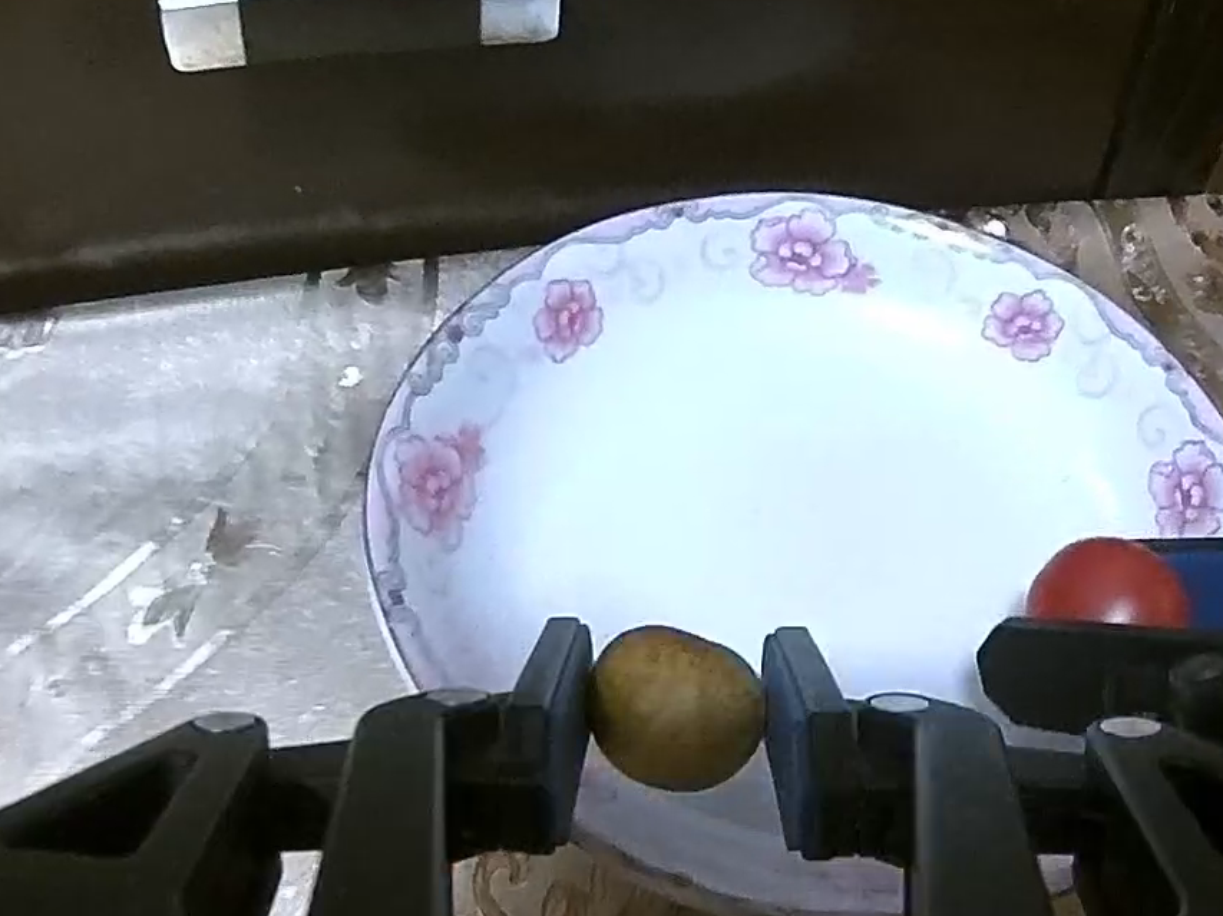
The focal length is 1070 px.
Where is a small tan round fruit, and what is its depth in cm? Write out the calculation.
Pixel: (671, 703)
Edges: (647, 784), (701, 638)
Apparent size = √((701 − 647)² + (784 − 638)²) = 156 px
True size ≈ 2.1 cm
Distance = focal length × true size ÷ apparent size = 1070 × 2.1 ÷ 156 = 14.4 cm
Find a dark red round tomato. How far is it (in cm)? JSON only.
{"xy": [1101, 579], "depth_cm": 16.3}
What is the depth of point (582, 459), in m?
0.233
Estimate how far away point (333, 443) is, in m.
0.238
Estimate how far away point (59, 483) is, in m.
0.221
